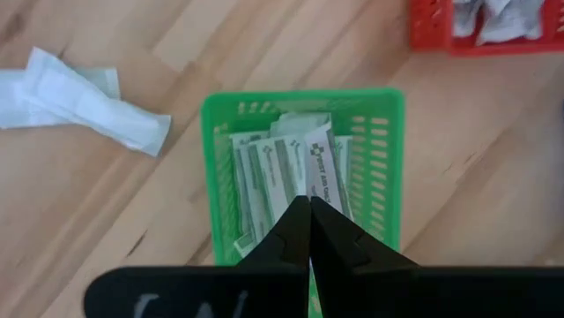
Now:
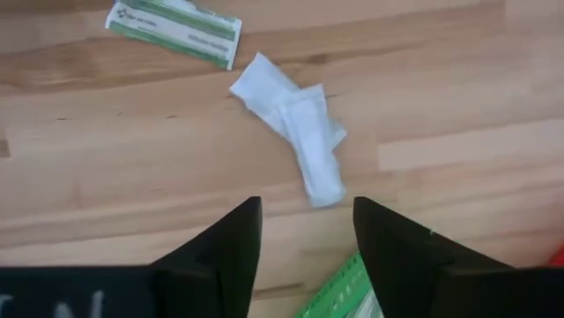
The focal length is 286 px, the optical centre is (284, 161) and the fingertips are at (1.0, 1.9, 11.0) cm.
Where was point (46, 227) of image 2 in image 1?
out of view
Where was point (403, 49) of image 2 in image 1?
out of view
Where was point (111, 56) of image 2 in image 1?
out of view
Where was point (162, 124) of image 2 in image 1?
out of view
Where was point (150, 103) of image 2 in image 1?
out of view
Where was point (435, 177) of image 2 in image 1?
[231, 33]
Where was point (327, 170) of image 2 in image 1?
[130, 116]
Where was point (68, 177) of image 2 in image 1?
out of view
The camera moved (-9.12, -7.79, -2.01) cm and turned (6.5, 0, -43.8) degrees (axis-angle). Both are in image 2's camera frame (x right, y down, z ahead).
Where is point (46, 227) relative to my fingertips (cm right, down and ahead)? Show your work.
Match in image 1: out of view, so can't triangulate
Estimated depth ≈ 21.2 cm
Right of the camera ≈ -17.9 cm
Down from the camera ≈ 4.9 cm
Offset = (right, down, depth) - fingertips = (-17.9, 4.9, 21.2) - (1.0, 1.9, 11.0) = (-18.9, 3.0, 10.2) cm
Would the fingertips close on that exact spot? no
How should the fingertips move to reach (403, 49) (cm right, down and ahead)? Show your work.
Match in image 1: out of view, so can't triangulate
Estimated depth ≈ 20.1 cm
Right of the camera = (x - centre x) * depth / focal length = (403 - 284) * 20.1 / 286 = 8.4 cm
Down from the camera = (y - centre y) * depth / focal length = (49 - 161) * 20.1 / 286 = -7.9 cm
Offset = (right, down, depth) - fingertips = (8.4, -7.9, 20.1) - (1.0, 1.9, 11.0) = (7.4, -9.8, 9.1) cm
Would the fingertips close on that exact spot? no
